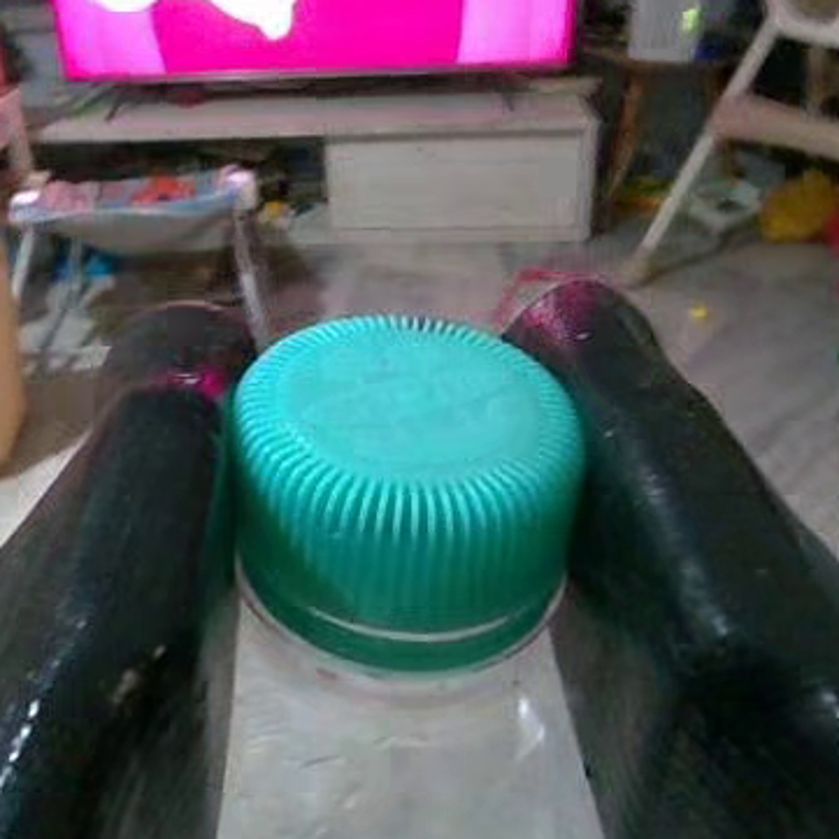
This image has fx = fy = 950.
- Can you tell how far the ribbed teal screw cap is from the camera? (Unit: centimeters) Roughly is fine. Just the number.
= 7
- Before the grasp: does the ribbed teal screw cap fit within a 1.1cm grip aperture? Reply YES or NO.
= NO
